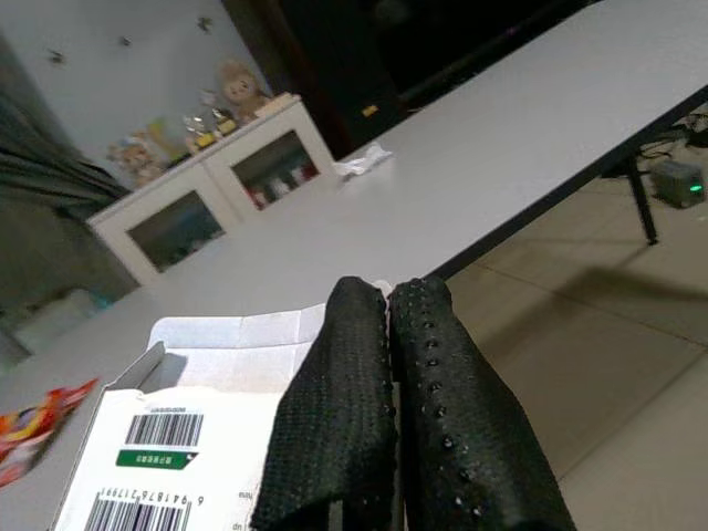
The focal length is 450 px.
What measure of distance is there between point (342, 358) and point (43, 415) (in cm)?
62.0

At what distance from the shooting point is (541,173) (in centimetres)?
43.5

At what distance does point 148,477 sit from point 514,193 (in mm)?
397

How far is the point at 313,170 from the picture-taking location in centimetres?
143.1

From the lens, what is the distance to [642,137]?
41.2cm

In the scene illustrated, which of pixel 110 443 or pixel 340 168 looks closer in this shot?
pixel 110 443

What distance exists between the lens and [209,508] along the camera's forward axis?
0.332ft

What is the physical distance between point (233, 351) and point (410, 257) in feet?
0.98

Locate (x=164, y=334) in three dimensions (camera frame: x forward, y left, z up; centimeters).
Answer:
(15.2, 6.3, -2.5)

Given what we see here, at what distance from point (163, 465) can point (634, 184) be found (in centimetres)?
135.1

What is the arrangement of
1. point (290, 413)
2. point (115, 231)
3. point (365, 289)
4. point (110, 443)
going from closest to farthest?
point (290, 413) → point (365, 289) → point (110, 443) → point (115, 231)

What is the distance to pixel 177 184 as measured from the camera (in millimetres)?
1281

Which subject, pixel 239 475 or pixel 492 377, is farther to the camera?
pixel 239 475

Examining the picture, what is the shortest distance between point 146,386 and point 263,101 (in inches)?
60.03

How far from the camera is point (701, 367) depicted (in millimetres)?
909

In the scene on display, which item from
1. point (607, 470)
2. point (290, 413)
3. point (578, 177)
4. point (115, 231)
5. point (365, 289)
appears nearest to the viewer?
point (290, 413)

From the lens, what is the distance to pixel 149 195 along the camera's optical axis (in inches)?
49.79

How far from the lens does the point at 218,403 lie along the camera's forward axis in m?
0.12

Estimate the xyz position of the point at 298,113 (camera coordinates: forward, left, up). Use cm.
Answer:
(134.0, 15.7, 44.1)

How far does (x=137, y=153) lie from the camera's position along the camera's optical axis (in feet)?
4.66

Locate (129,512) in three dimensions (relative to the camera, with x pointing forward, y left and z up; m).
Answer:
(0.108, 0.053, -0.061)

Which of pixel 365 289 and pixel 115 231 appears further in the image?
pixel 115 231

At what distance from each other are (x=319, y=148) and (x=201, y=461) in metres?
1.33
